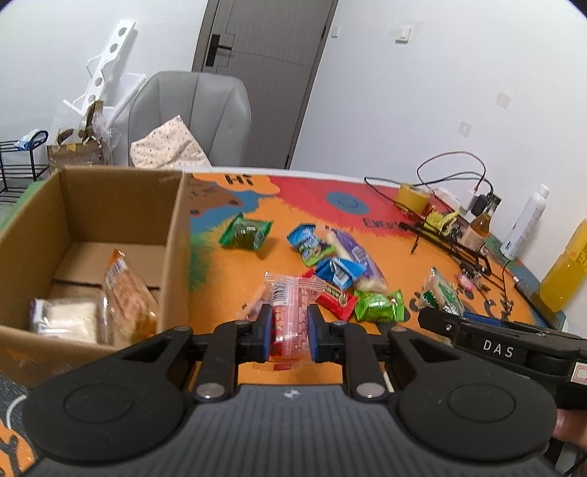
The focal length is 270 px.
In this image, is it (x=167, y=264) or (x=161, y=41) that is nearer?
(x=167, y=264)

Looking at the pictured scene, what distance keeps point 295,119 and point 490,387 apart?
2153 mm

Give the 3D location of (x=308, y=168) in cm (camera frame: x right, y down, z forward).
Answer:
(12.7, -55.3, 190.1)

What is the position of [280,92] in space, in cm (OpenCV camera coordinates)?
(-7.4, -111.7, 177.1)

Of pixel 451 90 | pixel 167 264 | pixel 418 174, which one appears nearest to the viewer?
pixel 167 264

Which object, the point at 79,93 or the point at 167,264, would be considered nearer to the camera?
the point at 167,264

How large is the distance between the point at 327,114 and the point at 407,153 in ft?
2.536

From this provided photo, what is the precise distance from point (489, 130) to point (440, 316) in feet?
2.958

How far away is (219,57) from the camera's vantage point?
1456mm

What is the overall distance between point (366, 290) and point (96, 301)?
11.27 inches

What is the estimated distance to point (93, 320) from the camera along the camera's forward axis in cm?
17.2

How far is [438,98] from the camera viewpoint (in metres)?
0.874

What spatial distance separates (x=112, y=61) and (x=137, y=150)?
0.998 metres

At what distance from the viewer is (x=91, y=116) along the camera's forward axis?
1.168 m

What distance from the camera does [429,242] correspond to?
50.1 centimetres

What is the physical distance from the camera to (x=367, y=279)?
0.315 meters

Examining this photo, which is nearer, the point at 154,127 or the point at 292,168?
the point at 154,127

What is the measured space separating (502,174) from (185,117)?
1164mm

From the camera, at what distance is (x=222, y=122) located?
37.15 inches

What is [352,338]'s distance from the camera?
0.095 meters

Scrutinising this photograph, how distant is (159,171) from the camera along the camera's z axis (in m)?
0.249

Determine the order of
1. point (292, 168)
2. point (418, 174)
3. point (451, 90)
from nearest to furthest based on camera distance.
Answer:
point (451, 90) → point (418, 174) → point (292, 168)

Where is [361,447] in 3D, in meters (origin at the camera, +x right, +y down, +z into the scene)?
(0.014, 0.039, 0.041)
